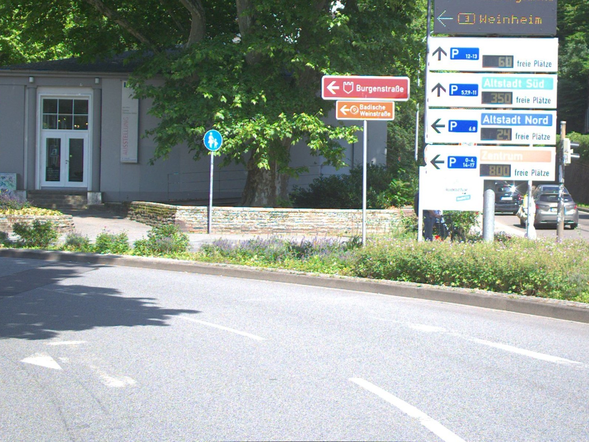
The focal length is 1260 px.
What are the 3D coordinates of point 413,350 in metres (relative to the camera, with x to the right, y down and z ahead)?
(1.19, 1.27, 12.53)

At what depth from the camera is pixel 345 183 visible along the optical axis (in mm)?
42926

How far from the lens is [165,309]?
1667 cm

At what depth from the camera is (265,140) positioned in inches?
1572

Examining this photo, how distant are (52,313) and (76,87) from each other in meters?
33.1

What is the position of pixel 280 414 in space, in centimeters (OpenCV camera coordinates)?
(-10, 135, 890)

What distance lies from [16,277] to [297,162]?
21118mm

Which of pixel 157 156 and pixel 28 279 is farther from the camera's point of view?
pixel 157 156

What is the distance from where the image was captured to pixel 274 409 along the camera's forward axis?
8.99 meters

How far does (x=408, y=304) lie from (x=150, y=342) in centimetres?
536

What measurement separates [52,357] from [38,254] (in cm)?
1503

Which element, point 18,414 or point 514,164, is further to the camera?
point 514,164

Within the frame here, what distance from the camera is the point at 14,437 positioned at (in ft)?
26.6

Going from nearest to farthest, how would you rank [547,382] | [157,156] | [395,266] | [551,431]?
[551,431] < [547,382] < [395,266] < [157,156]

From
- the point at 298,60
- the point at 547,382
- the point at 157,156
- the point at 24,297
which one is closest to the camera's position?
the point at 547,382

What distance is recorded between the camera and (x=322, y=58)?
3886 centimetres

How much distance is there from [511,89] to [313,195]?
24412 mm

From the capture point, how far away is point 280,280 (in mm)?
21254

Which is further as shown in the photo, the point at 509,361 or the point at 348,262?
the point at 348,262

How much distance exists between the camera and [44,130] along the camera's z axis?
48118 mm

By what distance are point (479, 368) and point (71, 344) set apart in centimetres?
431

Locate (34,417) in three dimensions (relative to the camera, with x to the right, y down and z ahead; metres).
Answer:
(-1.81, 1.36, 8.81)

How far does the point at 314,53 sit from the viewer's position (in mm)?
38769
